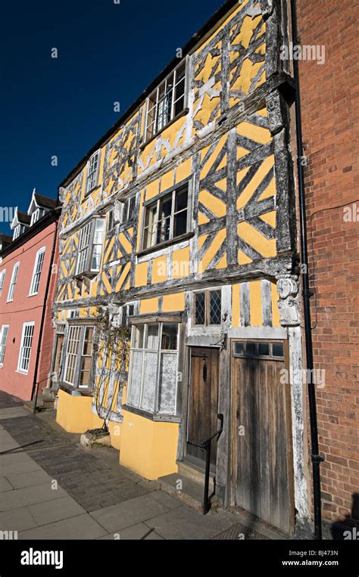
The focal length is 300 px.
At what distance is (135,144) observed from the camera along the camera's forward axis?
9.12 metres

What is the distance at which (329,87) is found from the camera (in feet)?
15.0

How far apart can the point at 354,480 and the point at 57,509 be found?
14.1ft

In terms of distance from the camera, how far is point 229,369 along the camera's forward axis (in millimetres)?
5023

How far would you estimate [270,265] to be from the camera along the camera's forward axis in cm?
458

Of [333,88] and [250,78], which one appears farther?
[250,78]

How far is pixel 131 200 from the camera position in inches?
350

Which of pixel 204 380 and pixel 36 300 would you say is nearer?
pixel 204 380

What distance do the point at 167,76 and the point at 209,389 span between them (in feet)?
27.1

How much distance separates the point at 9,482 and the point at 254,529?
4448 mm

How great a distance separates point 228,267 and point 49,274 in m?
10.8

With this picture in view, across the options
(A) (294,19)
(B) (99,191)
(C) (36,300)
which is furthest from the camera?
(C) (36,300)

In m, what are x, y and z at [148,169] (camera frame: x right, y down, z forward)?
(-0.86, -3.27, 8.12)

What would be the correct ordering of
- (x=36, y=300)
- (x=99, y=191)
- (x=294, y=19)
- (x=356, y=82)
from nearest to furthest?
(x=356, y=82)
(x=294, y=19)
(x=99, y=191)
(x=36, y=300)

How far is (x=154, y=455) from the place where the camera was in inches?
225

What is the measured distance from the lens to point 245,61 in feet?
19.1

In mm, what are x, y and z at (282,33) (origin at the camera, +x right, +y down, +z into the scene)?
(1862, -4598, 5359)

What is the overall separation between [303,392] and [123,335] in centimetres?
494

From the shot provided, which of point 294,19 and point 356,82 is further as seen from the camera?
point 294,19

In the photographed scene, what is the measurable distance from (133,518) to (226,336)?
3.07 meters

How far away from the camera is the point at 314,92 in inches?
187

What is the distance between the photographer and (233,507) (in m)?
4.57

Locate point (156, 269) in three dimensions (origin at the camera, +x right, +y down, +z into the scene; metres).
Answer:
(-0.56, -0.46, 7.20)
